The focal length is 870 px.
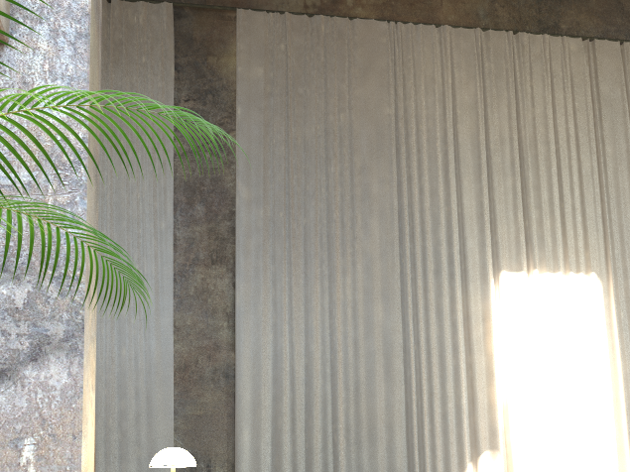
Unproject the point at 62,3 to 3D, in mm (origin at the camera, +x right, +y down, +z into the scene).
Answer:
(-1304, -1193, 4819)

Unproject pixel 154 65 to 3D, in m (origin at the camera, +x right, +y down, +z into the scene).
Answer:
(-2.44, -2.58, 14.00)

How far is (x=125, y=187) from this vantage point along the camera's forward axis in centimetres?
1332

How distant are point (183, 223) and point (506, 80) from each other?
233 inches

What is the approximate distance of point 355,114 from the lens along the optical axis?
562 inches

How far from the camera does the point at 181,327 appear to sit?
13.0 m

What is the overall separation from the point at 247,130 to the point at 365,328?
3.58 m

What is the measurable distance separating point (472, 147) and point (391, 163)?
144cm

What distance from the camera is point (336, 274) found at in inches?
527

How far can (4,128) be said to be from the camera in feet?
3.33

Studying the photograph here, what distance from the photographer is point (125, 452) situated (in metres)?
12.2

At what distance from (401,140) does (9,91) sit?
32.9 feet

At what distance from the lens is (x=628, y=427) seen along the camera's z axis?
13.3 m

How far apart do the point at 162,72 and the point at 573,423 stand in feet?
27.6

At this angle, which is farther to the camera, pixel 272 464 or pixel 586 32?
pixel 586 32

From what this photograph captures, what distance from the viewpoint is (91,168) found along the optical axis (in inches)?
188

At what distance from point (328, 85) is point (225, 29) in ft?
6.16

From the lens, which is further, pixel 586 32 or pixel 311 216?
pixel 586 32

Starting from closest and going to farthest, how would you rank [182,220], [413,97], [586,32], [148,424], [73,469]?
1. [73,469]
2. [148,424]
3. [182,220]
4. [413,97]
5. [586,32]

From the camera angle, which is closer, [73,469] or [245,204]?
[73,469]

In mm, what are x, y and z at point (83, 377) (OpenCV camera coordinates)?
(-1120, 689, 4283)

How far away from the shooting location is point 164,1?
567 inches

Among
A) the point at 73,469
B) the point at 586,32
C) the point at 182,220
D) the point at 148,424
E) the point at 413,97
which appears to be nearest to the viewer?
the point at 73,469
